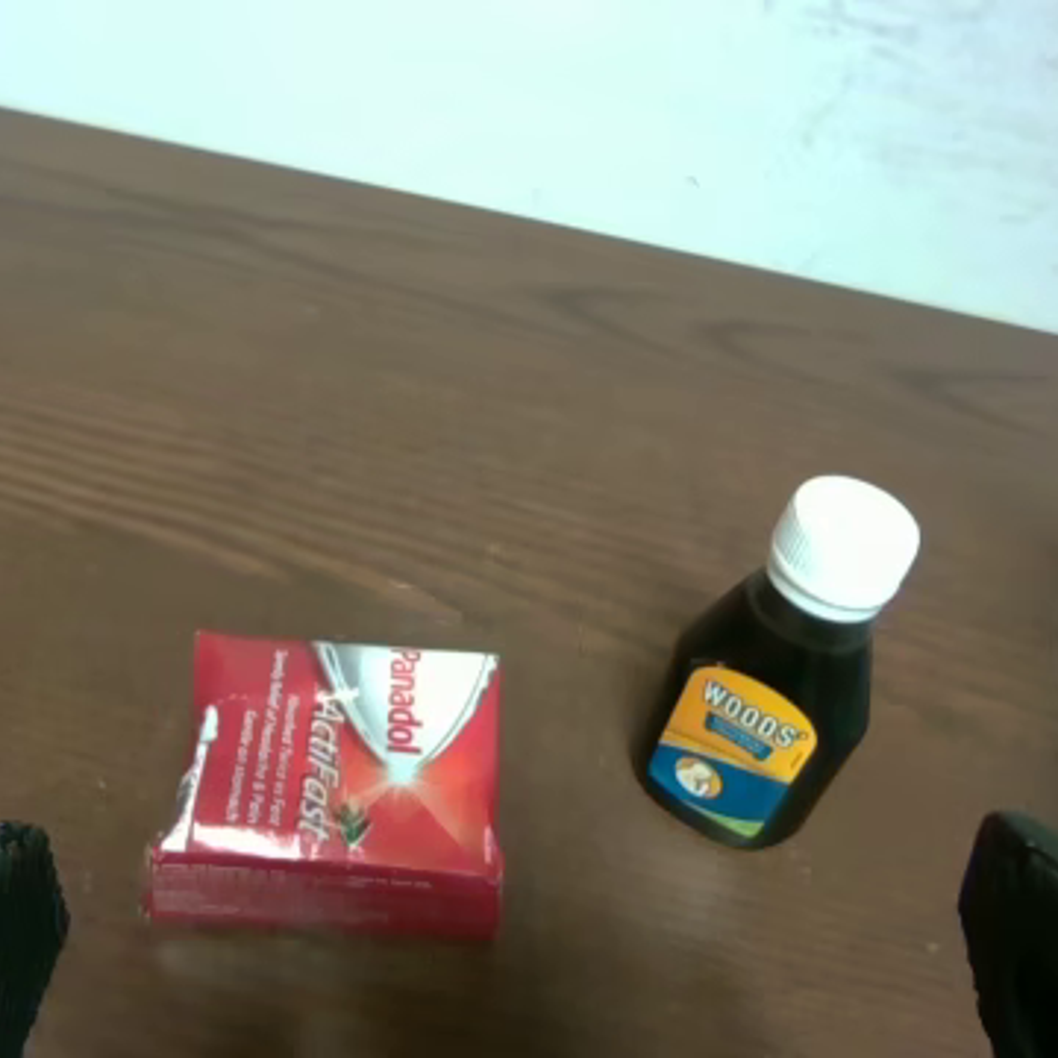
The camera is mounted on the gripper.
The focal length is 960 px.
Is a small cleared corner of the counter enough for the red box at (336, 803) if it's enough for the white cap at (844, 545)?
A. yes B. no

B

If the arm's fingers were set just wide enough for the red box at (336, 803), would they be too wide for the white cap at (844, 545)?
A. yes B. no

A

Suppose the image is mirrored top-to-bottom; is the white cap at (844, 545) then positioned higher in it than the small dark brown bottle at (759, 724)?
A. yes B. no

B

If a curtain were drawn across the photo starting from the right edge, would the small dark brown bottle at (759, 724) be hidden before the centre is?
A. no B. yes

B

